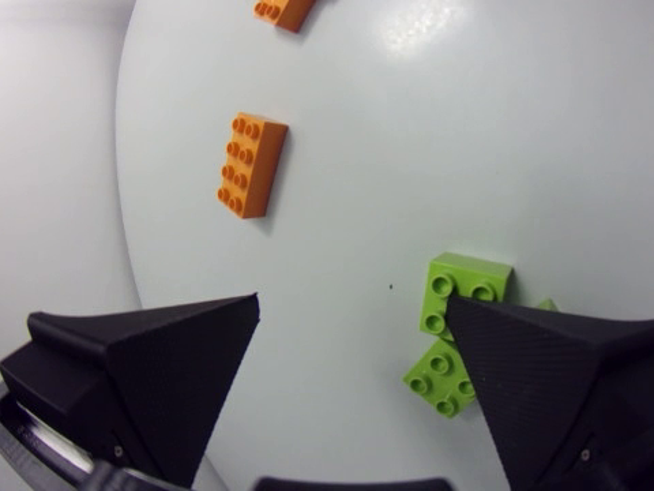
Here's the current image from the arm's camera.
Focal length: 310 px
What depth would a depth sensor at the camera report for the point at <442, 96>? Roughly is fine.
around 118 mm
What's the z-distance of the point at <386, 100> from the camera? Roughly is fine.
around 136 mm
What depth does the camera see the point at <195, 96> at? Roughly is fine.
around 260 mm
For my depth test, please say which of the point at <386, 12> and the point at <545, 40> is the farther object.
the point at <386, 12>
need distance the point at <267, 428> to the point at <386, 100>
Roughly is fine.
around 291 mm
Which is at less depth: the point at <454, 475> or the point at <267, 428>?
the point at <454, 475>
